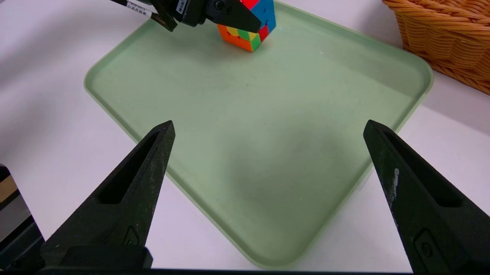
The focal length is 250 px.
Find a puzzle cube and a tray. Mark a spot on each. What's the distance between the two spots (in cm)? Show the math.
Puzzle cube: pixel (247, 40), depth ≈ 31.1 cm
Tray: pixel (269, 108), depth ≈ 28.3 cm
Offset across the image ≈ 9.2 cm
Depth offset = 31.1 − 28.3 = 2.8 cm
Total distance = √(offset across the image² + depth offset²) = √(9.2² + 2.8²) = 9.6 cm
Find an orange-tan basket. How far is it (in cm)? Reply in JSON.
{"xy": [445, 25], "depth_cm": 19.0}
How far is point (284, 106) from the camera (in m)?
0.280
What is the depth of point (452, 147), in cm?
22.7
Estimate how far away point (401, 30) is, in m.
0.256
